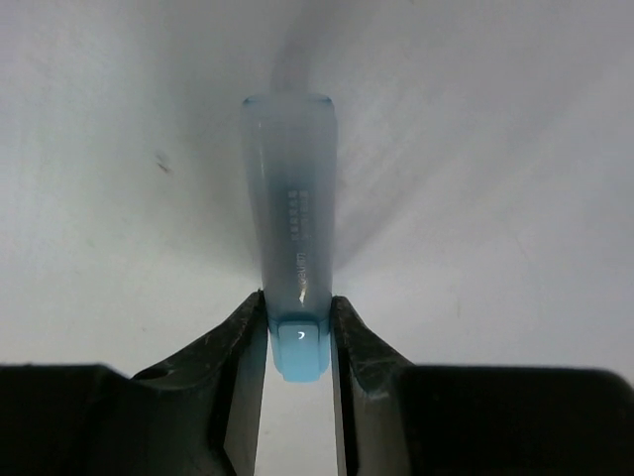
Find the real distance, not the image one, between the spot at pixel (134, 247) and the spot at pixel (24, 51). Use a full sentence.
The distance from the spot at pixel (134, 247) to the spot at pixel (24, 51) is 72 millimeters.
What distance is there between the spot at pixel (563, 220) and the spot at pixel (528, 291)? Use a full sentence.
Measured point to point, the spot at pixel (563, 220) and the spot at pixel (528, 291) are 52 millimeters apart.
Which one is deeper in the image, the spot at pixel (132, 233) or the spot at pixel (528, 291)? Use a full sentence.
Looking at the spot at pixel (528, 291) and the spot at pixel (132, 233), the one further back is the spot at pixel (528, 291).
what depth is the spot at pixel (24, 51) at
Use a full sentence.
From where the picture was taken, the spot at pixel (24, 51) is about 94 millimeters away.
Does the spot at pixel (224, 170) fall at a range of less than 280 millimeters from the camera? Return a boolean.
true
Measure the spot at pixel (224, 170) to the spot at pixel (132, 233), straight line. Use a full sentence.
As the crow flies, the spot at pixel (224, 170) to the spot at pixel (132, 233) is 46 millimeters.
